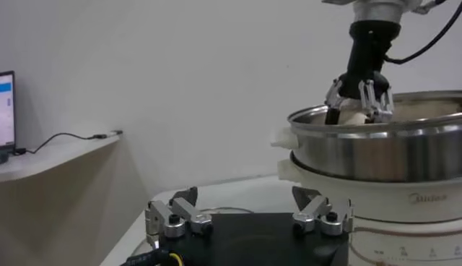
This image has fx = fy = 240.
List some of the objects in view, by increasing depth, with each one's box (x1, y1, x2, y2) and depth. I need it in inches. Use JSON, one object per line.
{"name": "metal steamer pot", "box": [288, 91, 462, 182], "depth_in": 10.1}
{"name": "white electric cooker", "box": [272, 91, 462, 266], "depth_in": 10.7}
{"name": "white wall shelf", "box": [0, 136, 120, 182], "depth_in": 22.0}
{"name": "laptop", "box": [0, 71, 16, 158], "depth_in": 28.4}

